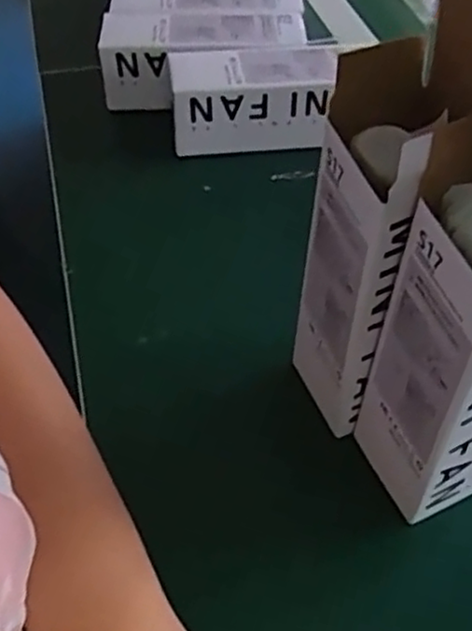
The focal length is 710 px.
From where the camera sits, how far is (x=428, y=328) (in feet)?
0.948

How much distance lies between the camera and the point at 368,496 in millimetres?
387

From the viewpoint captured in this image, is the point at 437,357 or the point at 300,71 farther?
the point at 300,71

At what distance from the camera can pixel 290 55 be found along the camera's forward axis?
590 mm

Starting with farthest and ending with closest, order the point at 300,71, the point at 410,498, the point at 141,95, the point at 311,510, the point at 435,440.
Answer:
the point at 141,95 > the point at 300,71 > the point at 311,510 > the point at 410,498 > the point at 435,440

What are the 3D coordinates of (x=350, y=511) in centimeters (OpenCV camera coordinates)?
(6.3, 10.8, 38.5)

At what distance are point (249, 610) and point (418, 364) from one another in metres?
0.152

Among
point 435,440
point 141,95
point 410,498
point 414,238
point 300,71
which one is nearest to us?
point 414,238

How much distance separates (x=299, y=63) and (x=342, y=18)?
34.1 cm

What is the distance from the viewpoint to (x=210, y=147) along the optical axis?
1.937ft

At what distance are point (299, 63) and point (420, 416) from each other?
36.9 cm

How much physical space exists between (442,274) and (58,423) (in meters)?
0.203

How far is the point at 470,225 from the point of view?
0.268 metres

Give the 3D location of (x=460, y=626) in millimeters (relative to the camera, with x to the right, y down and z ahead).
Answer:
(104, 145, 322)

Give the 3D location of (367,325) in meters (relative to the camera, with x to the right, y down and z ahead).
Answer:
(0.063, 0.005, 0.337)

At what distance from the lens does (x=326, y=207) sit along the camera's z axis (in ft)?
1.094

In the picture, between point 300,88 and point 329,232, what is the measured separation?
261 millimetres

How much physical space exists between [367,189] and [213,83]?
31.5 centimetres

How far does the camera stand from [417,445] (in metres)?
0.329

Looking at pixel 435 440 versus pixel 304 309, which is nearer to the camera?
pixel 435 440

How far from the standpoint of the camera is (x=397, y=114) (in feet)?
1.033

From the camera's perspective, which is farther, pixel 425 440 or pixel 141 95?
pixel 141 95

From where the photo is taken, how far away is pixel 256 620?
0.345m
